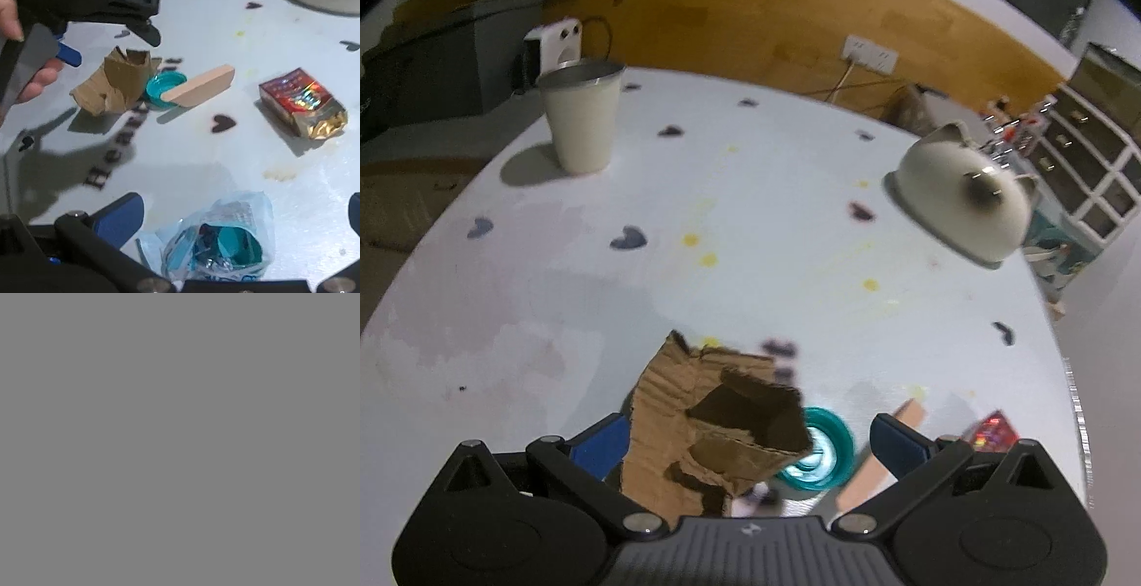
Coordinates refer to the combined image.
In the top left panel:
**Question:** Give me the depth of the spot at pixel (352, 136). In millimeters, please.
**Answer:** Around 276 mm

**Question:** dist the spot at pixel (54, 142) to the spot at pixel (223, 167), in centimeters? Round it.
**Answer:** Around 21 cm

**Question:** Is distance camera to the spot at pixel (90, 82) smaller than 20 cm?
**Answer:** No

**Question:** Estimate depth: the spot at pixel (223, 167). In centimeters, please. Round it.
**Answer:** Around 29 cm

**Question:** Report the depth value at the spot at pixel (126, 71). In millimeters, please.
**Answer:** Around 351 mm

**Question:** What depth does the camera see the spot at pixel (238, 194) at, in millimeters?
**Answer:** Around 265 mm

